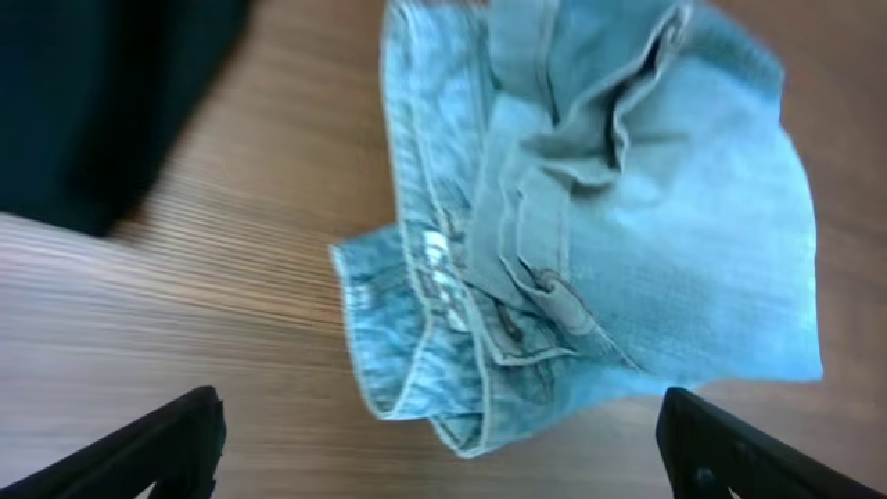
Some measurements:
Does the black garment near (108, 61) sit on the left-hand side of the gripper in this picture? Yes.
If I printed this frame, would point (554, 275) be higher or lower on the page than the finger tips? Point (554, 275) is higher in the frame.
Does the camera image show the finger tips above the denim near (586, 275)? No.
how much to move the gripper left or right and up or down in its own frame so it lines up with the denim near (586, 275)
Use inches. To line the gripper up with the denim near (586, 275) in its own frame, it should move 3.0 inches to the right and 1.8 inches down.
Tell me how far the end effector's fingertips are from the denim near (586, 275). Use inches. The distance from the fingertips to the denim near (586, 275) is 6.6 inches.
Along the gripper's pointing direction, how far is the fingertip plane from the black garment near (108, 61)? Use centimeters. Projected onto the approach axis, the distance from the fingertips to the black garment near (108, 61) comes to 11.7 centimeters.
